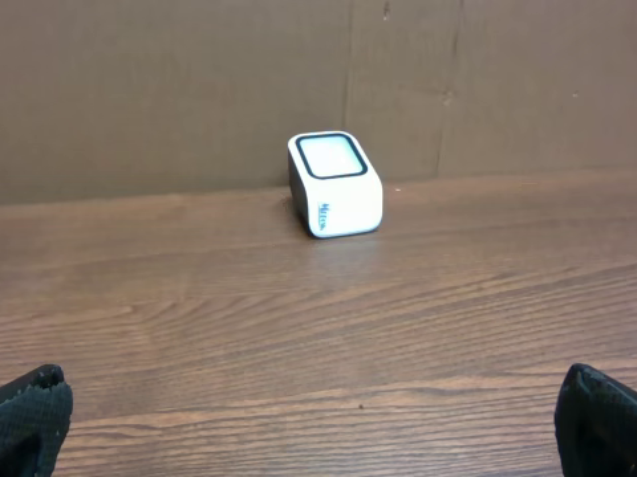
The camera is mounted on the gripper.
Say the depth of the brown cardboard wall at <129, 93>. It's roughly 0.543 m from the lens.
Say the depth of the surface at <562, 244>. It's roughly 0.497 m from the lens.
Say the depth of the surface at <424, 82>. It's roughly 0.600 m from the lens.
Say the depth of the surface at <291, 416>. It's roughly 0.288 m from the lens.
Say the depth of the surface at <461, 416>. It's roughly 0.294 m from the lens.
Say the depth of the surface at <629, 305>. It's roughly 0.404 m from the lens.
